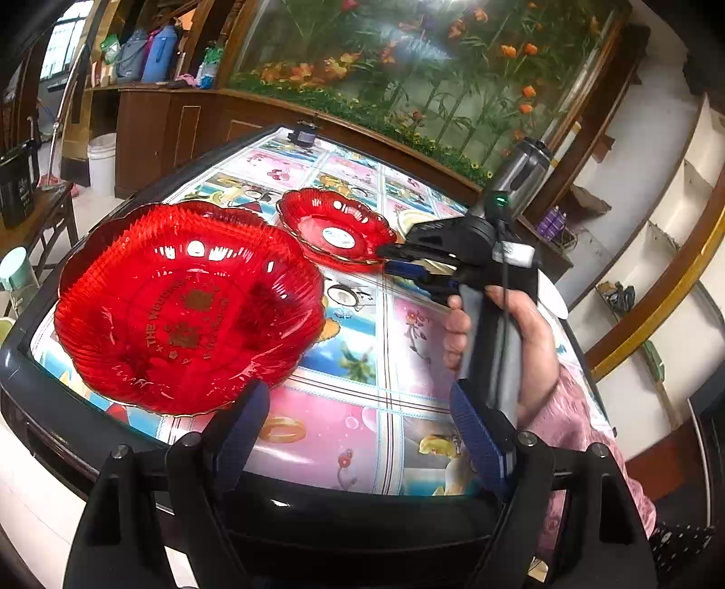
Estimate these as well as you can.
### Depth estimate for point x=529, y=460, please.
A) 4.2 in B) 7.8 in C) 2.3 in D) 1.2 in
C) 2.3 in

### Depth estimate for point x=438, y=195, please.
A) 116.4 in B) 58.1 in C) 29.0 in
C) 29.0 in

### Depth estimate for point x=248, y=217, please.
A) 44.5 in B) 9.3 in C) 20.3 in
B) 9.3 in

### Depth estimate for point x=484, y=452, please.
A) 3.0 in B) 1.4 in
A) 3.0 in

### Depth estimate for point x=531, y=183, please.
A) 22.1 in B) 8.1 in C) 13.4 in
A) 22.1 in

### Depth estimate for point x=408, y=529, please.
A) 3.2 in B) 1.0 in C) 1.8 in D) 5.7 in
D) 5.7 in

